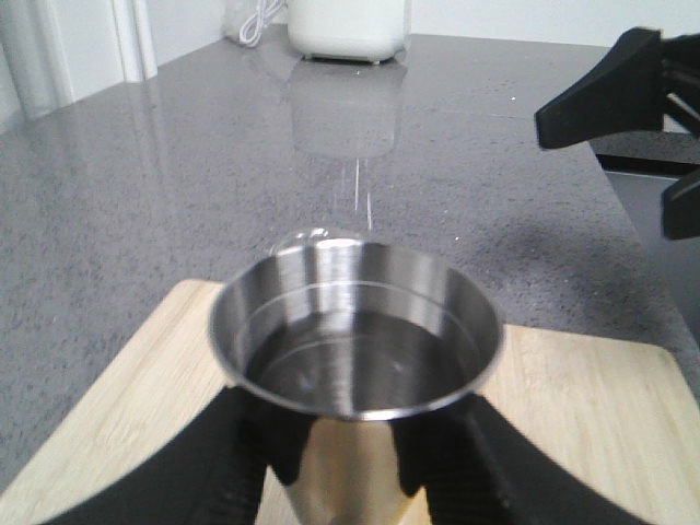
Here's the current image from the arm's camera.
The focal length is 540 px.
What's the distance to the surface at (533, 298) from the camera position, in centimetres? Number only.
35.6
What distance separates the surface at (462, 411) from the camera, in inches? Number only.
3.5
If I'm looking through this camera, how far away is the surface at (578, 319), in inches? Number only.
13.3
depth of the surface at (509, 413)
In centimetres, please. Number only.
24.7
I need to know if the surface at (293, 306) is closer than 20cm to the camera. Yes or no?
Yes.
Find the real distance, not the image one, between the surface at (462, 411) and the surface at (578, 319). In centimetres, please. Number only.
28.0
